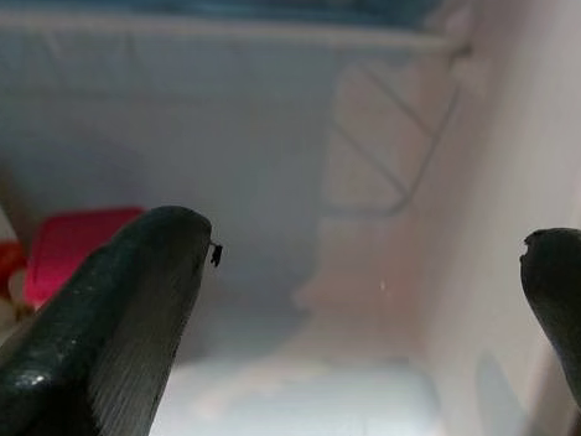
Of the point at (555, 128) and the point at (486, 133), nearest the camera position is the point at (555, 128).
The point at (290, 409) appears at a camera distance of 26.9 centimeters.
The camera is separated from the point at (395, 326) by 32.7 centimeters.
Along the camera's viewing axis, the point at (361, 404) is 27.1 centimeters out.
